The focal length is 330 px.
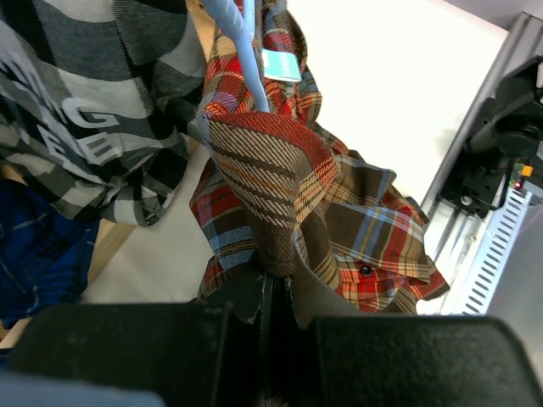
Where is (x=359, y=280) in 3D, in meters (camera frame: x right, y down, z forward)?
(0.091, 0.083, 0.360)

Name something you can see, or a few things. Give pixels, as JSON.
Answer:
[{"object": "blue hanger", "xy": [246, 51]}]

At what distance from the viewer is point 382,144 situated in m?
0.489

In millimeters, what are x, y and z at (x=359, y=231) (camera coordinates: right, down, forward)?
(92, 29, 364)

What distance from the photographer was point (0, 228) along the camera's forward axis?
12.03 inches

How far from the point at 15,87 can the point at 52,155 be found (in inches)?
3.04

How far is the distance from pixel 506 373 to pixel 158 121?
8.97 inches

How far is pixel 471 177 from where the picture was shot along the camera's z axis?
0.459m

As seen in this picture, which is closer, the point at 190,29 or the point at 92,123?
the point at 190,29

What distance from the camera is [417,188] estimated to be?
0.468 metres

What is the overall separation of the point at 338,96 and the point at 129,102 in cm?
38.6

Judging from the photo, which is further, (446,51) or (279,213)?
(446,51)

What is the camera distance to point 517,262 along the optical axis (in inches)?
17.17

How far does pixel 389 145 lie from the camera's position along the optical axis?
489mm

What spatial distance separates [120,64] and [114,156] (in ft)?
0.397

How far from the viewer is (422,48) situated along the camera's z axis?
54.9 cm

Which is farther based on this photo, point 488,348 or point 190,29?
point 190,29

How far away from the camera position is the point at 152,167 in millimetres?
395
